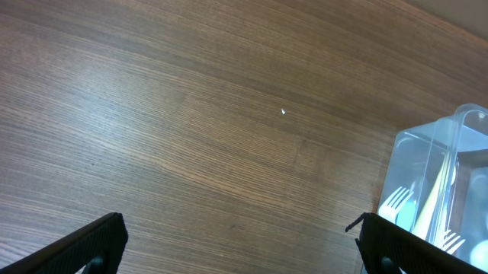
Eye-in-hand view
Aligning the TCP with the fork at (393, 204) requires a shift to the right.
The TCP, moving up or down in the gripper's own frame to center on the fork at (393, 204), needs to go 15.9 cm down.
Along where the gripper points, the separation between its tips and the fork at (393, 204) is 19.3 cm.
